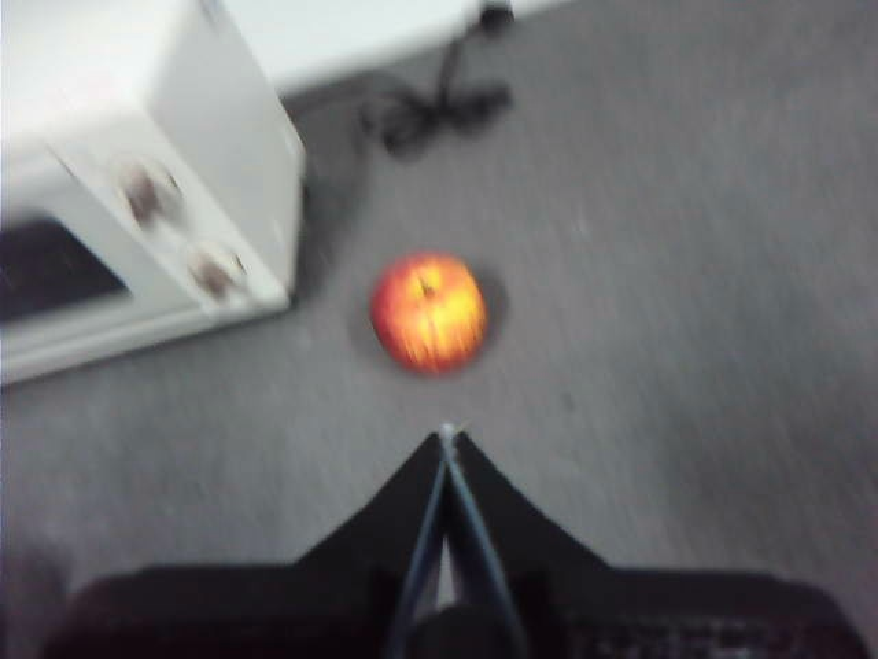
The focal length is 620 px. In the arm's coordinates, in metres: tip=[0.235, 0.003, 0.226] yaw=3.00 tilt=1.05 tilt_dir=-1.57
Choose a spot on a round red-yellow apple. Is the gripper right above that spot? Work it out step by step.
Round red-yellow apple: pixel (428, 305)
Spot straight below the gripper: (549, 651)
Gap right in the picture ≈ -0.050 m
Gap up in the picture ≈ 0.178 m
Picture right, in the arm's axes = (cos(yaw), sin(yaw)) = (cos(3.00), sin(3.00)) = (-0.990, 0.141)
Picture up, in the arm's axes = (-sin(yaw), cos(yaw)) = (-0.141, -0.990)
Move = gap right * picture right + gap up * picture up = -0.050 * (-0.990, 0.141) + 0.178 * (-0.141, -0.990) = (0.024, -0.183) m
New position = tip + move = (0.235, 0.003) + (0.024, -0.183) = (0.259, -0.180) m
Length of the move = sqrt(0.024^2 + (-0.183)^2) = 0.185 m
Lined up (within 0.02 m)? 0.185 >= 0.02, so no
